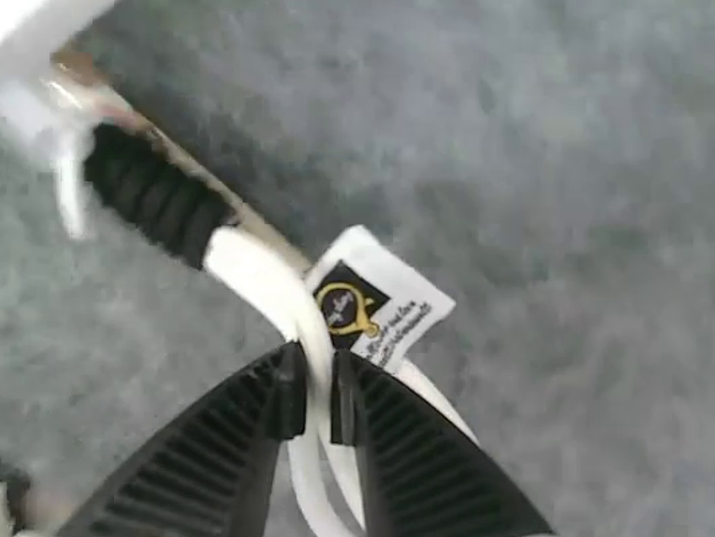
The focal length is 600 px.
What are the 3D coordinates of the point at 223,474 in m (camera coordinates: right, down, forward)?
(-0.021, 0.032, 0.094)

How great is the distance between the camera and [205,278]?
0.158 meters

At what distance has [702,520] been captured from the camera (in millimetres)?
192

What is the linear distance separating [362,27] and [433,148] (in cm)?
3.2

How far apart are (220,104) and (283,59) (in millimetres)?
18

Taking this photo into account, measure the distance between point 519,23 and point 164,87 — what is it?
0.081 metres

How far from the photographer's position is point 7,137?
5.63 inches

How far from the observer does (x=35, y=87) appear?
12.9 centimetres

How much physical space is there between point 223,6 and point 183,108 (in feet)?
0.080

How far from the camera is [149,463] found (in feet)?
0.307

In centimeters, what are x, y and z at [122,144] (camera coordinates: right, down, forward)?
(-4.9, -2.6, 12.7)

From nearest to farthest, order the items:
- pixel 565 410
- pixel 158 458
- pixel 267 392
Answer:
1. pixel 158 458
2. pixel 267 392
3. pixel 565 410

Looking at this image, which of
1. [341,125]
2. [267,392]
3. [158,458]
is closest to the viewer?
[158,458]

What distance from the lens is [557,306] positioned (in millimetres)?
161

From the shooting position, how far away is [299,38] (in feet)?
0.440

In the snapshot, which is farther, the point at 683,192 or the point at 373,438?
the point at 683,192

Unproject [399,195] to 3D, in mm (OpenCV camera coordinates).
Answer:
(10, -18, 149)

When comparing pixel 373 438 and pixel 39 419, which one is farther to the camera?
pixel 39 419

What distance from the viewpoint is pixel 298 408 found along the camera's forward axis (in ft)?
0.402

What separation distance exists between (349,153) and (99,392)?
99 millimetres

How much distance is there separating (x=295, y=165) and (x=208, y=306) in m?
0.046

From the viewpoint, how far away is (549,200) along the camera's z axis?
0.489ft

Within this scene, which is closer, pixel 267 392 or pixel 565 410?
pixel 267 392
